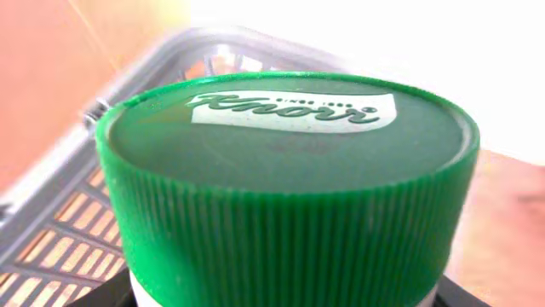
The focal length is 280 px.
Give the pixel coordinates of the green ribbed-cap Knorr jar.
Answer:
[289,188]

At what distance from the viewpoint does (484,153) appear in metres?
0.554

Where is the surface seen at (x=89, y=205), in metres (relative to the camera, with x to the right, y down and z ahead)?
(-0.175, 0.049, 0.259)

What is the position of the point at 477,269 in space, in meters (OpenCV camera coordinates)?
(0.326, 0.186, 0.440)

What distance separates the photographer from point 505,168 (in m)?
0.537

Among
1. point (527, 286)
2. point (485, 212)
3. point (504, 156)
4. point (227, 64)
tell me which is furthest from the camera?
point (504, 156)

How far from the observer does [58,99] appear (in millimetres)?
405

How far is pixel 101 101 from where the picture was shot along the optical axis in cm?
24.4

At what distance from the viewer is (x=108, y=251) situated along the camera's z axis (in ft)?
0.999

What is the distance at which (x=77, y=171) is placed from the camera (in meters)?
0.235

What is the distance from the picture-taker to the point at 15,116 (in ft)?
1.190

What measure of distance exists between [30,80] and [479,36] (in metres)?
0.625

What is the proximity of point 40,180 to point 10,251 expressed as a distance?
0.057 metres

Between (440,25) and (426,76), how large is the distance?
92mm

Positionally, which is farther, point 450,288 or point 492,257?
point 492,257

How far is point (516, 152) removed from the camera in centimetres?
51.9

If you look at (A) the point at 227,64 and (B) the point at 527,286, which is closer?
(A) the point at 227,64

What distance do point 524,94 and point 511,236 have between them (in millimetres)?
238
